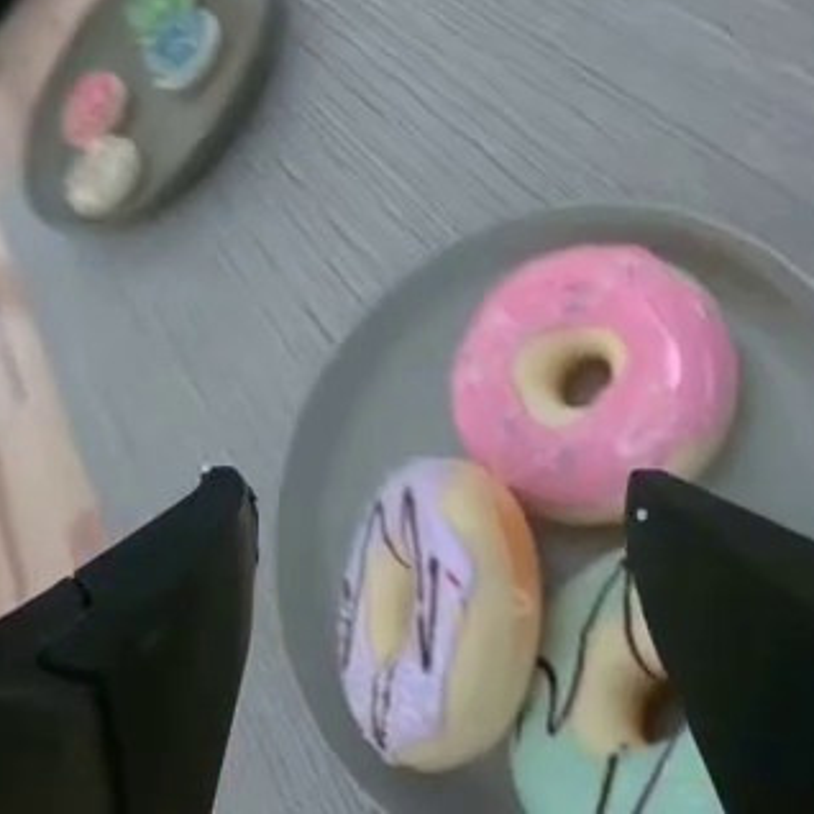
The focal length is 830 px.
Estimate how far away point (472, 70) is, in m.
0.35
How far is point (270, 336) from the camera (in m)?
0.37
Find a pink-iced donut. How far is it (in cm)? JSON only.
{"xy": [597, 354], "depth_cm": 24.1}
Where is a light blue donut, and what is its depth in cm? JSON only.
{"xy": [620, 776], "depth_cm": 19.2}
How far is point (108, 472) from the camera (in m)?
0.40
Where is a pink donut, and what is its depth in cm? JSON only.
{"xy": [95, 106], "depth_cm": 49.0}
